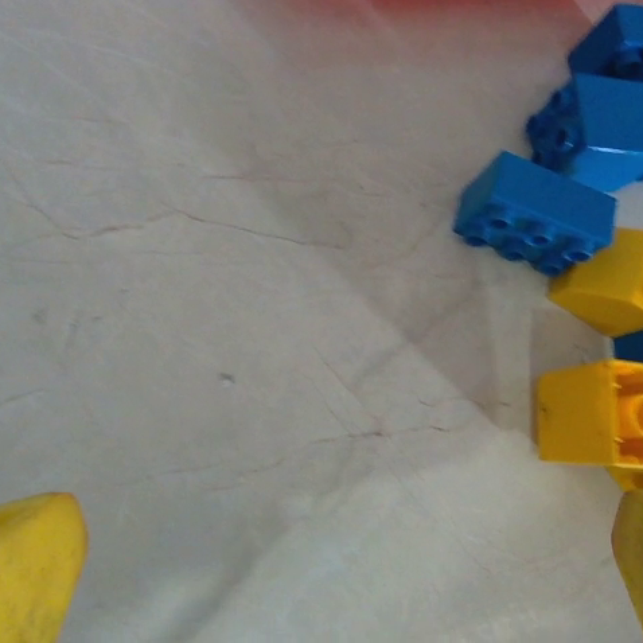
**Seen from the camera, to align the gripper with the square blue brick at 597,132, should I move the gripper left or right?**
right

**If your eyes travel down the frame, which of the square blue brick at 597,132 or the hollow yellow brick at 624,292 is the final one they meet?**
the hollow yellow brick

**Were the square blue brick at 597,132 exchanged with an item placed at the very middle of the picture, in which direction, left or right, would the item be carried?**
right

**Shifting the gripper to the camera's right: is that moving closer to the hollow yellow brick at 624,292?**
yes

